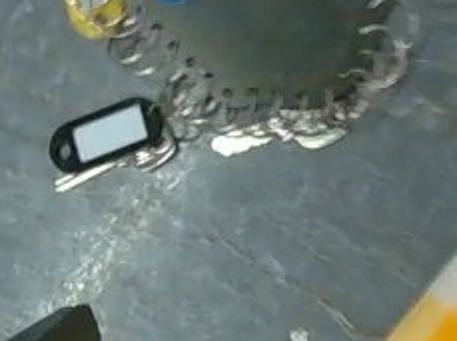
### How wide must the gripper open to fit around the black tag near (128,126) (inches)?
0.8

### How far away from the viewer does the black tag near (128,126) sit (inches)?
12.2

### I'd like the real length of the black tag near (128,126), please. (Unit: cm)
5.0

